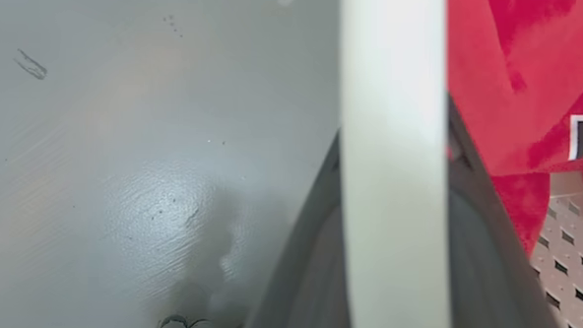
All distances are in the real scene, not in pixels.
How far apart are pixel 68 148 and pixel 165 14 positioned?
11.9 cm

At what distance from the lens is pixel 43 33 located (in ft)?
1.170

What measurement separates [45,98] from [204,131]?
109 mm

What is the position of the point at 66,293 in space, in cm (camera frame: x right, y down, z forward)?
(-16.7, 9.4, 42.0)

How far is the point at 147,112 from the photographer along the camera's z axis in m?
0.381

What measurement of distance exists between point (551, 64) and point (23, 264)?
1.311ft

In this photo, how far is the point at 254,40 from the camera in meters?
0.372

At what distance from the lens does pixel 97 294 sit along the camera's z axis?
0.426 metres

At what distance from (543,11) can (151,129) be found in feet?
1.039

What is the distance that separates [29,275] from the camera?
0.411m

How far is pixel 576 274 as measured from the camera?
0.618ft

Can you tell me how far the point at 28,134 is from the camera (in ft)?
1.236

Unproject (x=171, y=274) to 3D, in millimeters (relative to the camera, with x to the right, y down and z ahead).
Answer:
(-95, 87, 440)

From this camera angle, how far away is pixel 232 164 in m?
0.407

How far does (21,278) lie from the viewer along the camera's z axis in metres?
0.411

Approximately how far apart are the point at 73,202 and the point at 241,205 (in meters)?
0.121

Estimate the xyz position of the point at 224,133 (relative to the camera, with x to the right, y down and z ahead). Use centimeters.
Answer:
(-5.2, -2.5, 39.6)

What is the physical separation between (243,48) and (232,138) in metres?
0.072
